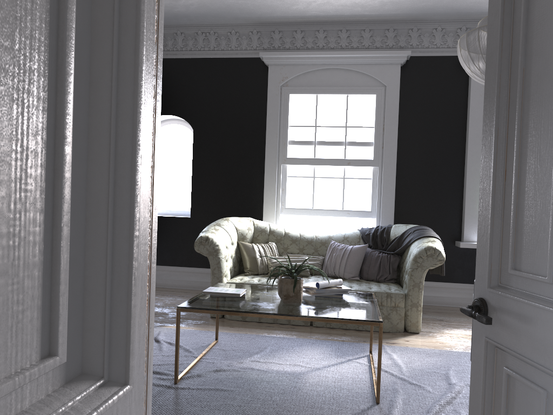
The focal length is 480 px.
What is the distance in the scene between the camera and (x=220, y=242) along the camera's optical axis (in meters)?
5.54

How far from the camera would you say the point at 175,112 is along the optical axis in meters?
7.21

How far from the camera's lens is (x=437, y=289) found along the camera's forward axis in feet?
21.9

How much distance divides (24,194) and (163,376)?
3.33 m

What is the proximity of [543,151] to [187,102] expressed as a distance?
20.9 ft

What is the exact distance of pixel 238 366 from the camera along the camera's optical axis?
3868mm

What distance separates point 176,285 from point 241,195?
1667 millimetres

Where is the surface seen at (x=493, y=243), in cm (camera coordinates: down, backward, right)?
(9, -158, 72)

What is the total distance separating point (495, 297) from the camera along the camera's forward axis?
155cm

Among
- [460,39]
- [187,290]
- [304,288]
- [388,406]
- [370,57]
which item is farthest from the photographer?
[187,290]

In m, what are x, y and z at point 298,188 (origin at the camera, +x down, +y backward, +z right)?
(-0.42, -6.92, 0.32)

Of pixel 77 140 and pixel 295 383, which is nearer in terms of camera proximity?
pixel 77 140

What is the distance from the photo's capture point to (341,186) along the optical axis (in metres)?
6.83

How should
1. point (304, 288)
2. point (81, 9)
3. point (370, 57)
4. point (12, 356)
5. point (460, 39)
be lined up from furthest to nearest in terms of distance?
point (370, 57) > point (304, 288) > point (460, 39) > point (81, 9) > point (12, 356)

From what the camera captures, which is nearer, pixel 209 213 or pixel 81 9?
pixel 81 9

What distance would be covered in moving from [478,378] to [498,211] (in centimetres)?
58

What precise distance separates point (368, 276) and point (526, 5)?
448 centimetres

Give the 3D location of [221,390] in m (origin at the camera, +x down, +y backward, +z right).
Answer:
(1.21, -3.34, -0.38)

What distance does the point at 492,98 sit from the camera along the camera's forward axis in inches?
63.3

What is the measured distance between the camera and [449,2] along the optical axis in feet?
19.5

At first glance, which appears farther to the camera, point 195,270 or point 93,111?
point 195,270

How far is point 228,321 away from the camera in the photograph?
5.35m

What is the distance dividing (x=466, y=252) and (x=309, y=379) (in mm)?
3903
